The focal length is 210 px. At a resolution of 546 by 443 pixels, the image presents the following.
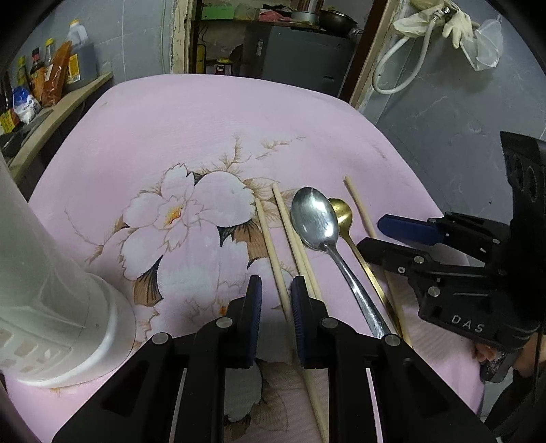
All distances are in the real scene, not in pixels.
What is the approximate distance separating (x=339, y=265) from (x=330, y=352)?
77mm

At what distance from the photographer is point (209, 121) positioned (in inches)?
7.72

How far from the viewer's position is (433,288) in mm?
83

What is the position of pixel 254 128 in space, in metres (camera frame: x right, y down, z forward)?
(-0.020, -0.107, 0.202)

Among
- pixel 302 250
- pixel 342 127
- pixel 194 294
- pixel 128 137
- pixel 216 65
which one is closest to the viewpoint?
pixel 194 294

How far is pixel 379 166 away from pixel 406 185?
3.9 cm

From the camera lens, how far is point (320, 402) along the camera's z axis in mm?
86

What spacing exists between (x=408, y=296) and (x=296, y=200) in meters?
0.114

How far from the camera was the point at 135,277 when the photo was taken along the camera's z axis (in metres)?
0.104

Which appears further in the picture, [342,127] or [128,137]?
[342,127]

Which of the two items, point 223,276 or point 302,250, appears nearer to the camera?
point 223,276

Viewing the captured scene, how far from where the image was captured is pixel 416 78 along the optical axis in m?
0.502

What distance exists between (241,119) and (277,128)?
4.1 cm

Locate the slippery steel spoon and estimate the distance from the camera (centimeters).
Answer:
[315,219], 13.9 centimeters

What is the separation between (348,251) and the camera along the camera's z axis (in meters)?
0.143

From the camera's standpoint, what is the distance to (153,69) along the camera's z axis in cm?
43.0

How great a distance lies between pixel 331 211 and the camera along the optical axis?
0.142 metres

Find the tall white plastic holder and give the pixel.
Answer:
(51, 306)

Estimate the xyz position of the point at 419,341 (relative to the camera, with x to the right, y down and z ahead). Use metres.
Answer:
(0.108, 0.083, 0.111)
